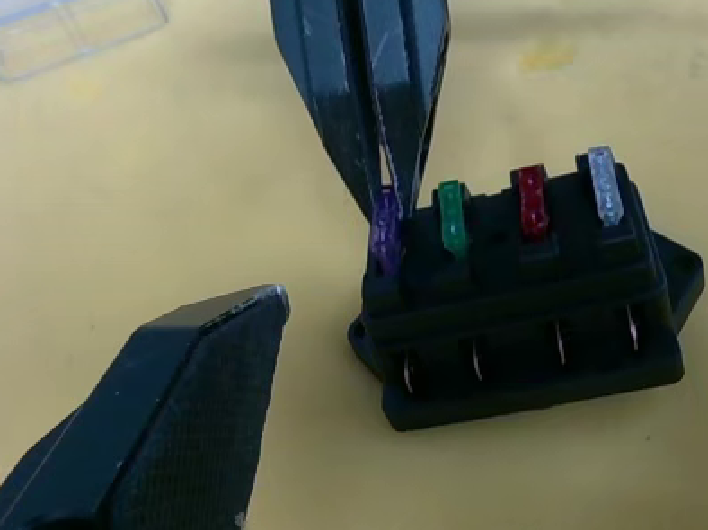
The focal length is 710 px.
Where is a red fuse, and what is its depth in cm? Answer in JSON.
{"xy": [532, 176], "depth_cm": 14.8}
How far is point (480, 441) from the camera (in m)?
0.151
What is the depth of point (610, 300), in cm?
13.8
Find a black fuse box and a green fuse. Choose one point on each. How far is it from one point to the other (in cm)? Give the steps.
Black fuse box: at (520, 324), depth ≈ 14.1 cm
Green fuse: at (451, 209), depth ≈ 14.6 cm
Offset across the image ≈ 2.7 cm
Depth offset = 14.6 - 14.1 = 0.5 cm
Distance = sqrt(offset across the image^2 + depth offset^2) = sqrt(2.7^2 + 0.5^2) = 2.7 cm
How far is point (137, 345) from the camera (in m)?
0.076
